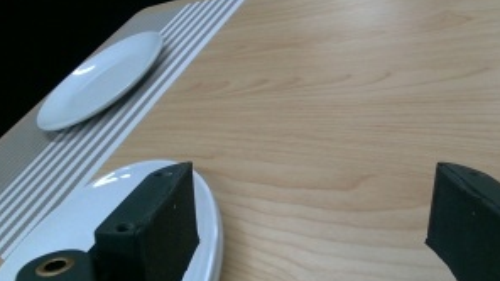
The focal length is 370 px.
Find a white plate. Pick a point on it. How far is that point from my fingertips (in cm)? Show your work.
Where the fingertips would meet: at (312, 185), depth ≈ 11.2 cm
White plate: at (110, 71), depth ≈ 55.2 cm
Forward = object depth - fingertip depth = 55.2 - 11.2 = 44.0 cm
Right of the fingertips ≈ -26.9 cm
Down from the fingertips ≈ -14.5 cm
Distance = √(forward² + right² + down²) = √(44.0² + (-26.9)² + (-14.5)²) = 53.6 cm
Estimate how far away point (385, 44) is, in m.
0.30
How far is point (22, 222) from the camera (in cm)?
36.2
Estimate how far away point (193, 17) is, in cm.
55.6
